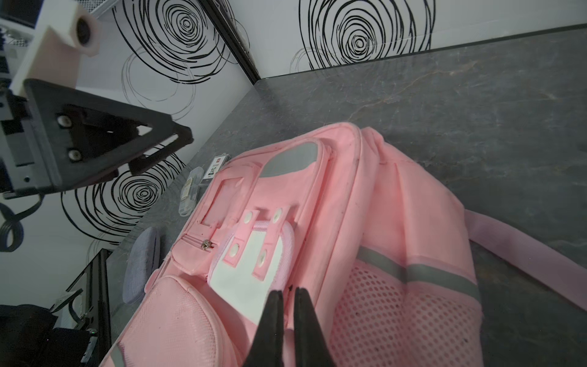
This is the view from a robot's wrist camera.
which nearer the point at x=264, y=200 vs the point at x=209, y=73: The point at x=264, y=200.
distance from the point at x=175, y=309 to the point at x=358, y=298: 16.8 centimeters.
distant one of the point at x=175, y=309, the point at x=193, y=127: The point at x=193, y=127.
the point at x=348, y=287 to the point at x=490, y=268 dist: 15.2 centimeters.
